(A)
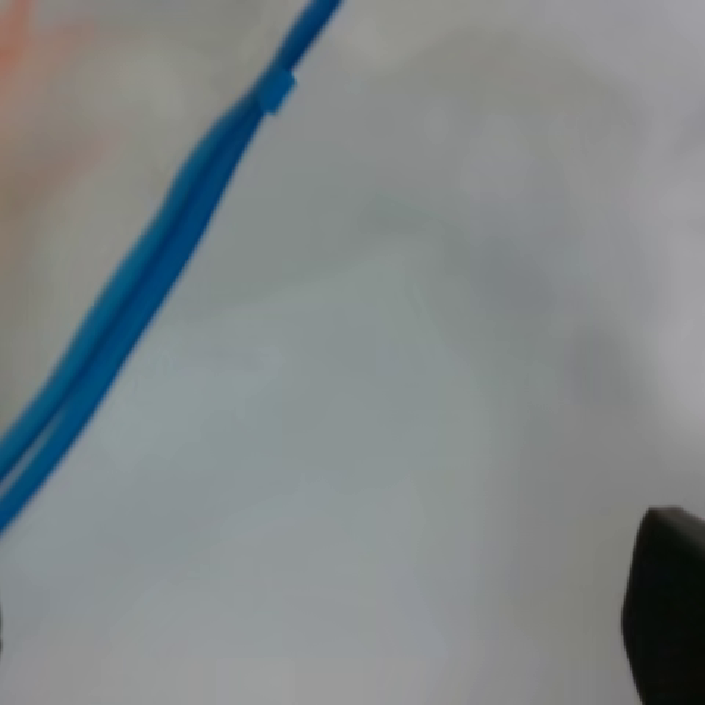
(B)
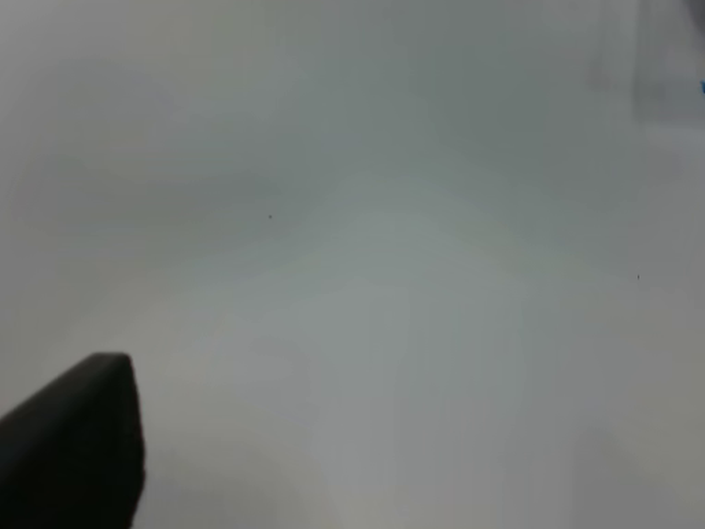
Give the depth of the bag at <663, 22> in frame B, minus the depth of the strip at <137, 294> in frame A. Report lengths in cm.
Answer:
21.1 cm
